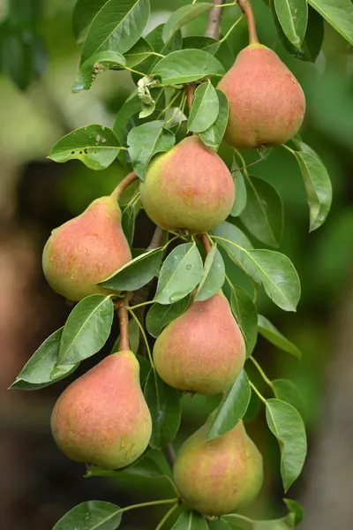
**How far is the ripe pear seen at x=104, y=414 from where the picture was taken in m? Tell me briefly.**
Looks like 0.766 meters.

**Kindly provide the distance between the green leaf seen at x=288, y=438 and the pear stem seen at x=123, y=327. Use m. Tell me briefly.**
I'd say 0.156 meters.

**What's the range from the camera to the pear stem seen at x=123, y=327 in m? Tell me briefly.**
Somewhere near 0.814 meters.

